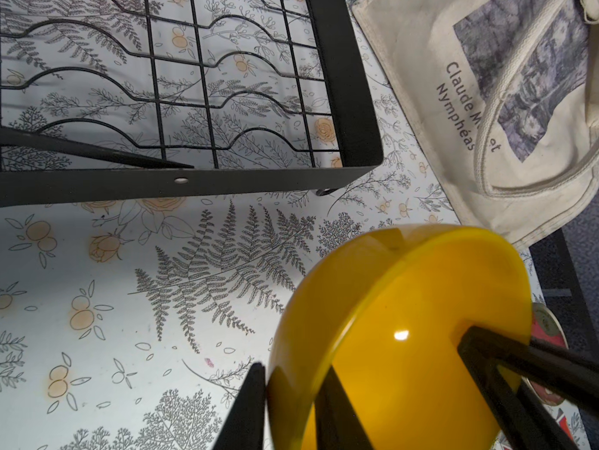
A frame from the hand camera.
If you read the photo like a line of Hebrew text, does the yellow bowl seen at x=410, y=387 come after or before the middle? Before.
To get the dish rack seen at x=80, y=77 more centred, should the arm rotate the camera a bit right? No.
